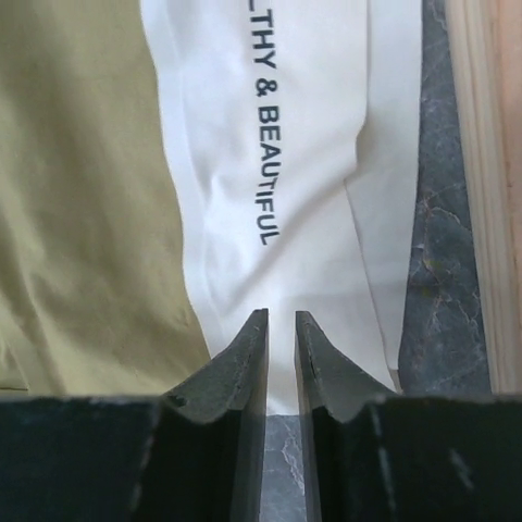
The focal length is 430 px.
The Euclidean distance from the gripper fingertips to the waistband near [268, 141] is 0.063 metres.
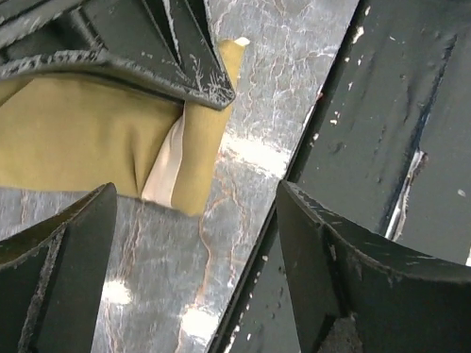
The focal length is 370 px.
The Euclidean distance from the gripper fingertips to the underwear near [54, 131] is 0.093 metres.
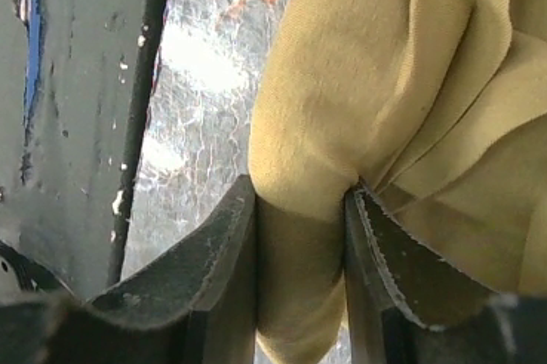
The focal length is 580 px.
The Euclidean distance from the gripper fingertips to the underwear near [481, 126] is 0.050 metres.
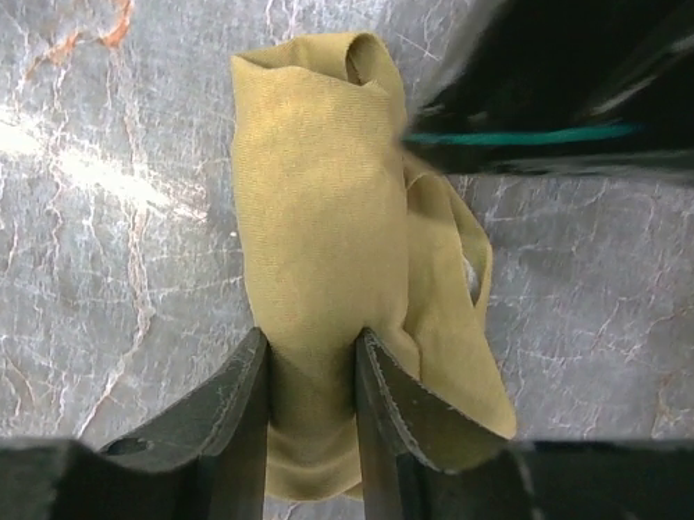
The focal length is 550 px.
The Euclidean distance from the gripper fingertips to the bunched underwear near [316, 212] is 0.042 metres.
